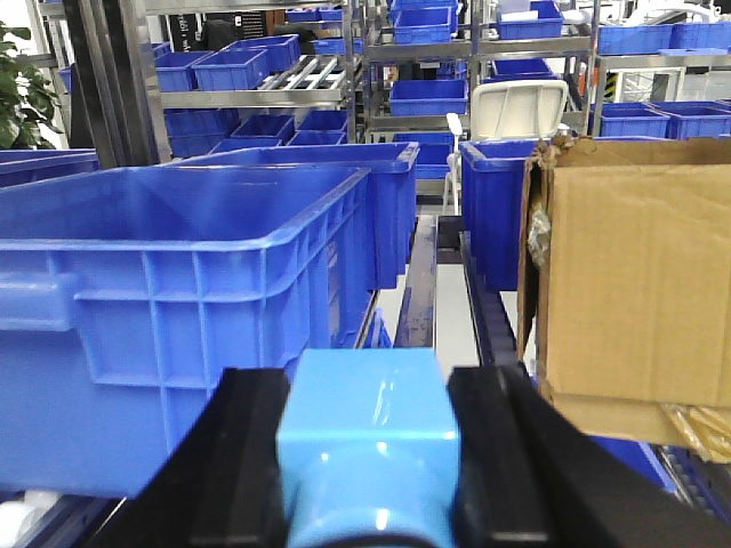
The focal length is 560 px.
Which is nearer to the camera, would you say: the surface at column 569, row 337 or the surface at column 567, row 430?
surface at column 567, row 430
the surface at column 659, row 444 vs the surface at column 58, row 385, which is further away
surface at column 659, row 444
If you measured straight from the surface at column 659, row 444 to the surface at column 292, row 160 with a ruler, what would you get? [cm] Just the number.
88.9
